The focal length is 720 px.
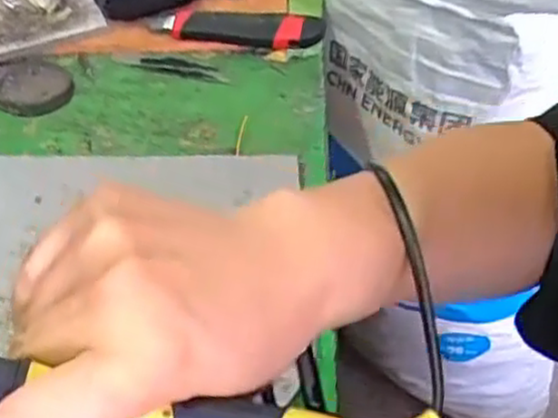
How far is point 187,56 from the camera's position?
67.2 cm

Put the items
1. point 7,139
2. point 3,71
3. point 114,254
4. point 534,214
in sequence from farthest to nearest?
point 3,71 > point 7,139 > point 534,214 > point 114,254

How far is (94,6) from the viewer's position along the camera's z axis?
71.4cm

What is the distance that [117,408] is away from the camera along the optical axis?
18.5cm

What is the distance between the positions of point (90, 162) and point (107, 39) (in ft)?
0.619

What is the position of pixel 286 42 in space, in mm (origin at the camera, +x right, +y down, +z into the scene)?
(5, -150, 667)

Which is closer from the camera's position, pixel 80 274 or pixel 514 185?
pixel 80 274

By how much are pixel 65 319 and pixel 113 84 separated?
1.586ft

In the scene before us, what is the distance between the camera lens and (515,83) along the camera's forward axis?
645mm

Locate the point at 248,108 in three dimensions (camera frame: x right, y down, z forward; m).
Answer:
(-0.028, -0.086, 0.626)

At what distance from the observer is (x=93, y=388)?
0.182m

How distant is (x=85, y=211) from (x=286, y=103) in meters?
0.422

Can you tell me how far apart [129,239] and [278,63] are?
49.1 cm

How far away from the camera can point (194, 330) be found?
19.6 cm

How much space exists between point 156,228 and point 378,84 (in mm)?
539

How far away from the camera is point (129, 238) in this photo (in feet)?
0.675

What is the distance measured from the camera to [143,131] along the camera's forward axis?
1.963 feet

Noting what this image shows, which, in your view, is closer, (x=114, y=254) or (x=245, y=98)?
(x=114, y=254)

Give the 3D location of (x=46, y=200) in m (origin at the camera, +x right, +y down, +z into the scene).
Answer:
(-0.174, -0.006, 0.526)

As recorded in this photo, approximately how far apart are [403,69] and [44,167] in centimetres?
33.8

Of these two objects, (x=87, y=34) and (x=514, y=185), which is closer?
(x=514, y=185)

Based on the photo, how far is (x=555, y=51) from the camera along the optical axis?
0.632 metres

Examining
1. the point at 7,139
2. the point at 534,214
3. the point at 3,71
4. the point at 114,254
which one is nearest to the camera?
the point at 114,254
